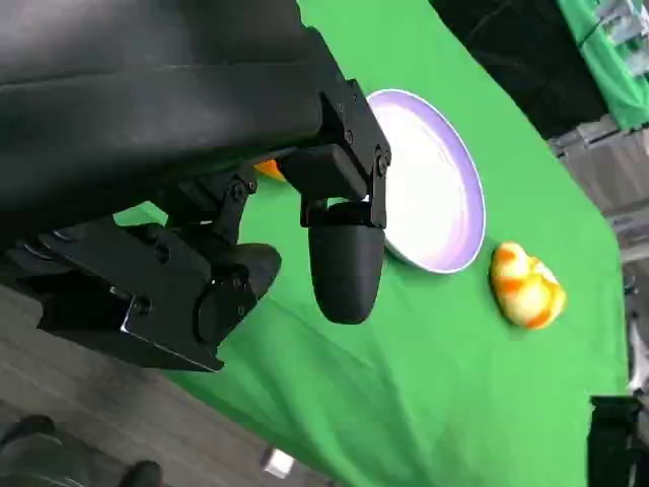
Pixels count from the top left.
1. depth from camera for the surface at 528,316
0.445 m.
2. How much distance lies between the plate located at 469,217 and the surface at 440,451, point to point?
0.249 m.
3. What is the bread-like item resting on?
The bread-like item is resting on the green cloth.
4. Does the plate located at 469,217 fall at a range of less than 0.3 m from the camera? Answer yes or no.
No.
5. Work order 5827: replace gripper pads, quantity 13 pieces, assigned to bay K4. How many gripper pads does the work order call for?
The work order calls for 13 pieces.
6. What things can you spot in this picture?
I can see a black robotic gripper, a round dish with a purple rim, a bread-like yellow and orange item, a green cloth and part of the floor.
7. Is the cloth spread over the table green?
Yes, the cloth on the table is green.
